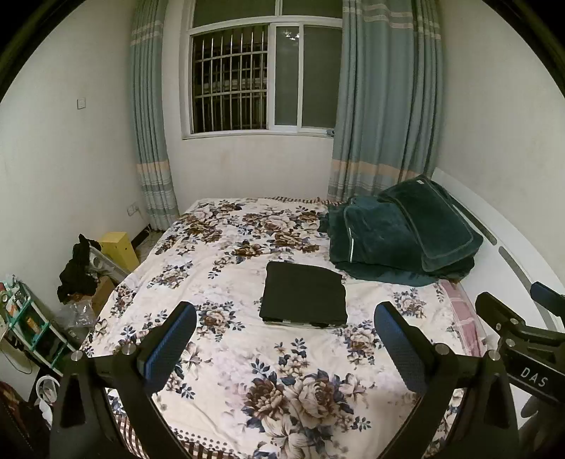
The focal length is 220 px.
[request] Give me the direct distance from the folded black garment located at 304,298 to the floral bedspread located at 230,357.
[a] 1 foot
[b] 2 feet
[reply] [a]
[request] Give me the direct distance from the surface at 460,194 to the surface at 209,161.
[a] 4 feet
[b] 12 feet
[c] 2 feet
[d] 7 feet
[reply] [d]
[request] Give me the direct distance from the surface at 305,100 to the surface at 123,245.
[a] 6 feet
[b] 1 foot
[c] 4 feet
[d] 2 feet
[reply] [a]
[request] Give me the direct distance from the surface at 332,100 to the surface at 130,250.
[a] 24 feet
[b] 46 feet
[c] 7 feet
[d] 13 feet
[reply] [c]
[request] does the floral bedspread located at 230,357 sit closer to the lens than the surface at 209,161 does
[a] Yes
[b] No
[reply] [a]
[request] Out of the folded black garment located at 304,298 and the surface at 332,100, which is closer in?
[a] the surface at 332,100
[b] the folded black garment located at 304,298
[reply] [b]
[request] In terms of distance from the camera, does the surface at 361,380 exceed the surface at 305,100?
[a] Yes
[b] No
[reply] [b]
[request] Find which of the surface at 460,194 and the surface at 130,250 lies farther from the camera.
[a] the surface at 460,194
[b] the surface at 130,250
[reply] [b]
